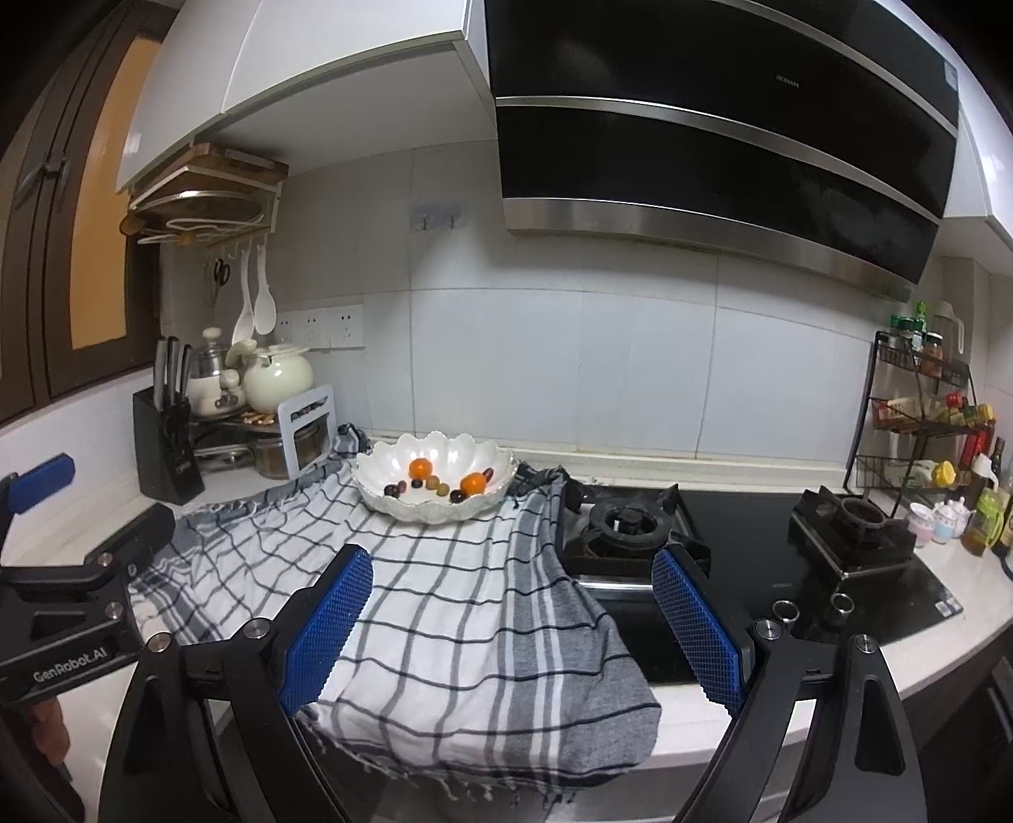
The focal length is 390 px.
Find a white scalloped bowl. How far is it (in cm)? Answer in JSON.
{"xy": [459, 455], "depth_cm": 76.7}
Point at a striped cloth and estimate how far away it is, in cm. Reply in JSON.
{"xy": [480, 666], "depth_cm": 34.1}
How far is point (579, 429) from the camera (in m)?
0.767
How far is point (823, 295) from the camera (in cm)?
58.8
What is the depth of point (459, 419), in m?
0.796
